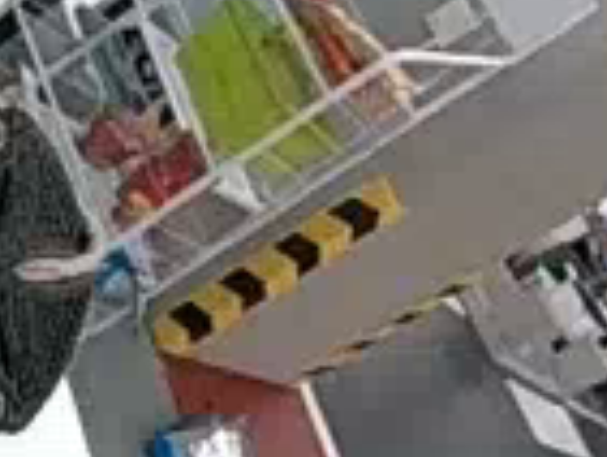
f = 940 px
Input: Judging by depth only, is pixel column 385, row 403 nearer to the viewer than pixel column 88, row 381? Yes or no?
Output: No.
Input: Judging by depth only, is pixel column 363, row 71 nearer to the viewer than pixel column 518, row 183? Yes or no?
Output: Yes.
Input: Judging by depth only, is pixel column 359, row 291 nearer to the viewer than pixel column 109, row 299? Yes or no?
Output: No.
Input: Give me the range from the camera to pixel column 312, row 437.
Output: 10.6 ft.
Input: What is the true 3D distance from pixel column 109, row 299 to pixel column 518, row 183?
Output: 4.0 ft.
